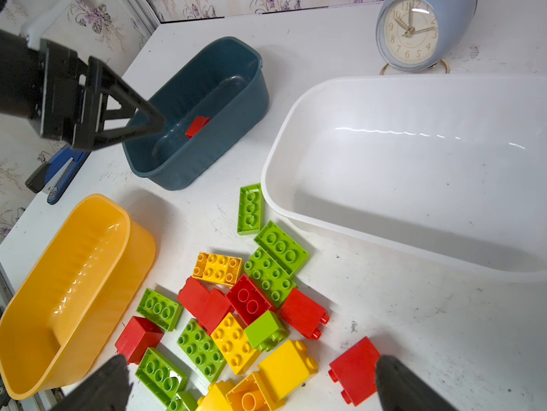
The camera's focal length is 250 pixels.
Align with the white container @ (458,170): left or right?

Confirmed: right.

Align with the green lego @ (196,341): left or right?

Confirmed: left.

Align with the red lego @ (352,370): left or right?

Confirmed: right.

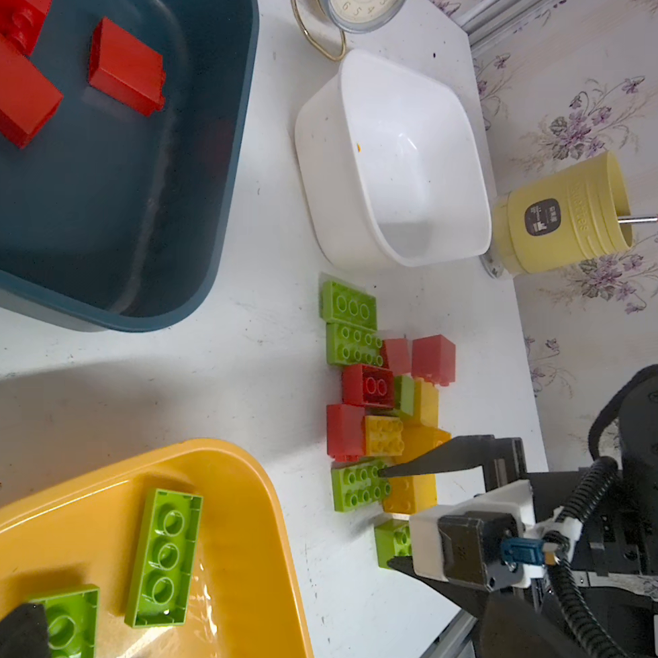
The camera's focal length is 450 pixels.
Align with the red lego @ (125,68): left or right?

Confirmed: left.

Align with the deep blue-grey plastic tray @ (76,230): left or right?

Confirmed: left.

